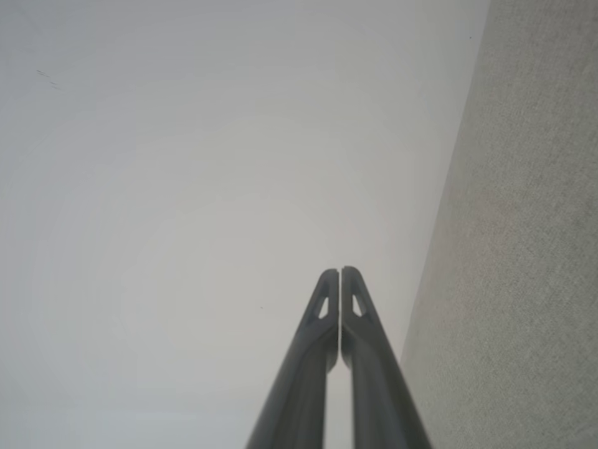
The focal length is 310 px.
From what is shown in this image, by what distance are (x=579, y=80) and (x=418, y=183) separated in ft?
1.39

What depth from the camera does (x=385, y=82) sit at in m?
0.49

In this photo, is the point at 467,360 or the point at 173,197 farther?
the point at 173,197

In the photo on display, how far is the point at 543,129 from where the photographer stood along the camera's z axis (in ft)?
0.60

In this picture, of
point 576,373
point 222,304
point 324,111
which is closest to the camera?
point 576,373

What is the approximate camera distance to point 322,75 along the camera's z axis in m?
0.49

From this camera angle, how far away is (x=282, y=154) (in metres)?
0.54

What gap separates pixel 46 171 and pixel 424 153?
678mm

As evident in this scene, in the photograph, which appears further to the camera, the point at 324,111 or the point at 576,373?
the point at 324,111

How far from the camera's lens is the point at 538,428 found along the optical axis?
17.6 centimetres

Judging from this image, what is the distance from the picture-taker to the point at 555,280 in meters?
0.17

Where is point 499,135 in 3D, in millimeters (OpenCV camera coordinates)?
(170, -76, 241)

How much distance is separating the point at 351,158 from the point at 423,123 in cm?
14.2

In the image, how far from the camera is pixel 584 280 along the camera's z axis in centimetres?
14.6

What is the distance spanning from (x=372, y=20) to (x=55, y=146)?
567mm

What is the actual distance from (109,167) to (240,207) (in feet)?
0.76

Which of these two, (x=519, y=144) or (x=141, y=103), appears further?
(x=141, y=103)

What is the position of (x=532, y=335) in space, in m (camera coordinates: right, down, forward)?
(0.155, 0.075, 0.186)

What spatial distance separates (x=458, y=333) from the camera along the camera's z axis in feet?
0.99

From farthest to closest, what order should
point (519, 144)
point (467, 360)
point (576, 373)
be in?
point (467, 360) > point (519, 144) > point (576, 373)

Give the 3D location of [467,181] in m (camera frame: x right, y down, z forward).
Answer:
(0.178, -0.046, 0.306)

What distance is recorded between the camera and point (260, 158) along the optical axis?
1.801 feet

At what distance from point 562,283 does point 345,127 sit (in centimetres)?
42.2
